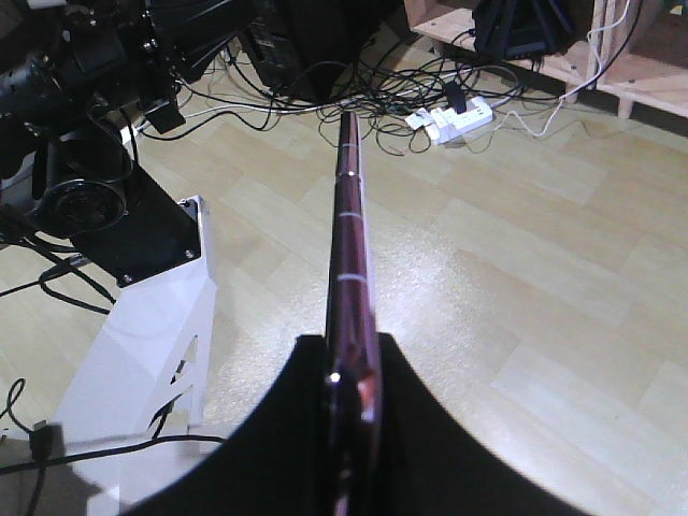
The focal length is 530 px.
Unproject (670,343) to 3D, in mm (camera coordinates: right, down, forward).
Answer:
(648, 202, 1085)

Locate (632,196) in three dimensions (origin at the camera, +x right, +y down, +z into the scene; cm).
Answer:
(67.8, -11.1, 128.1)

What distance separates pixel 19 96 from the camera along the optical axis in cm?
36.5

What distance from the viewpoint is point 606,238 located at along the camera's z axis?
1240 millimetres

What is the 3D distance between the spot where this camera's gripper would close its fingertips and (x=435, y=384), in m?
1.096

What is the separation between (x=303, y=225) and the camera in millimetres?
1485

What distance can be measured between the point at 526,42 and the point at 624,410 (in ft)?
3.051

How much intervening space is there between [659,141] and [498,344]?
675 millimetres

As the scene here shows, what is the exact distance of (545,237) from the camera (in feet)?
4.200

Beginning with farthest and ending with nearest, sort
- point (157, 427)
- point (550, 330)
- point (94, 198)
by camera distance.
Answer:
point (550, 330), point (157, 427), point (94, 198)

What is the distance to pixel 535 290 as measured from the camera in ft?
3.983

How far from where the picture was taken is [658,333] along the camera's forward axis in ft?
3.612

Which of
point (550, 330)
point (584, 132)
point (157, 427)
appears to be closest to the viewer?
point (157, 427)

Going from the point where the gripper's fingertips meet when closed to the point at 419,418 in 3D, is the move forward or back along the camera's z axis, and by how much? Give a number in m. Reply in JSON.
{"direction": "back", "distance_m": 0.037}

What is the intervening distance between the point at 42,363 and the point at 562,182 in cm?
144.7

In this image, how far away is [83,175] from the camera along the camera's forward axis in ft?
1.265

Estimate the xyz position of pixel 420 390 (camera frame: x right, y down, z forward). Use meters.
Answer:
(0.013, 0.026, 0.092)

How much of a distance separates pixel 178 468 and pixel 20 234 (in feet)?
0.824

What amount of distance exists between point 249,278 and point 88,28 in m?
1.105

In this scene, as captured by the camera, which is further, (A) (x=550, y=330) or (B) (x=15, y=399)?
(B) (x=15, y=399)

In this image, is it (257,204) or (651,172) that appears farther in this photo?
(257,204)

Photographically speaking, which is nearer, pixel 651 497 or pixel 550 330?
pixel 651 497

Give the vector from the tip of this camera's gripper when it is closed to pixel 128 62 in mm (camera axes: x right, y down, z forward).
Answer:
(-148, -152, 244)

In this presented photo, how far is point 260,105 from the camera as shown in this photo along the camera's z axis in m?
1.807

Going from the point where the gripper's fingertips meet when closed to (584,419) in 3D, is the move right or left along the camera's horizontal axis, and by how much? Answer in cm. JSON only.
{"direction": "right", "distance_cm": 46.1}

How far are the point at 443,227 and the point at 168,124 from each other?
105.5 centimetres

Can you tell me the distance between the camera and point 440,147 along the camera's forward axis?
4.958 ft
